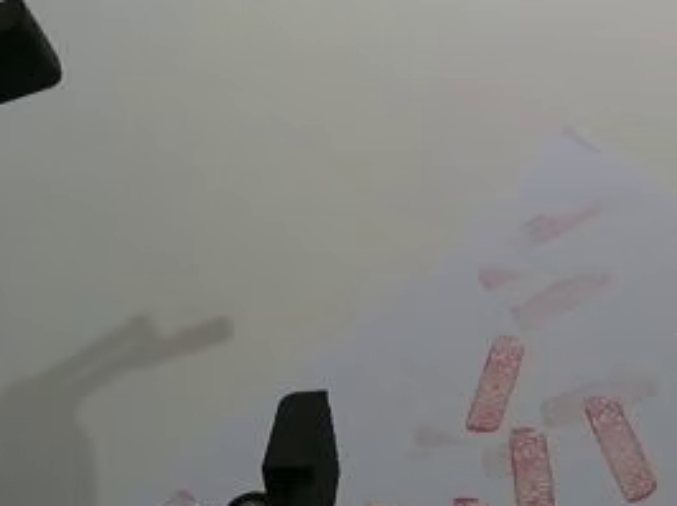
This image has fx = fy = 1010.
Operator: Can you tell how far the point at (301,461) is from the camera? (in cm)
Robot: approximately 16 cm
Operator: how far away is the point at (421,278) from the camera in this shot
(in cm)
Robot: approximately 40 cm
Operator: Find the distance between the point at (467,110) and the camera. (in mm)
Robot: approximately 457 mm
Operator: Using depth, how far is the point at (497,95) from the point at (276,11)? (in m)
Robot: approximately 0.14 m
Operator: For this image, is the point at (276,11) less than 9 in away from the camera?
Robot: no
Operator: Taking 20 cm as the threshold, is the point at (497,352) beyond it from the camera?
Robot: yes
